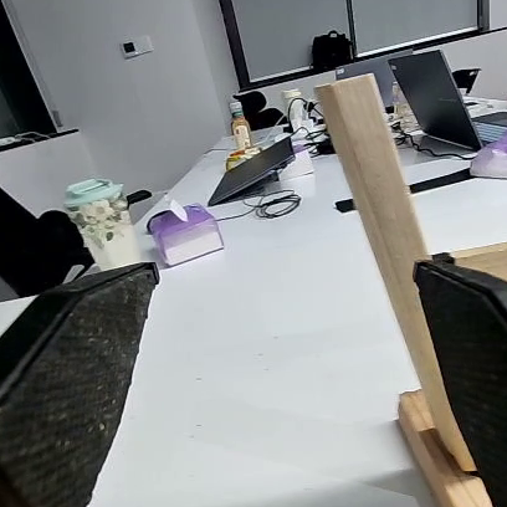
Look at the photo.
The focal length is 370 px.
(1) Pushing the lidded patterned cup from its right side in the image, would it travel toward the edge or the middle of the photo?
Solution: the edge
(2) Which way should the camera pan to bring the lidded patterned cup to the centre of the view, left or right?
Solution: left
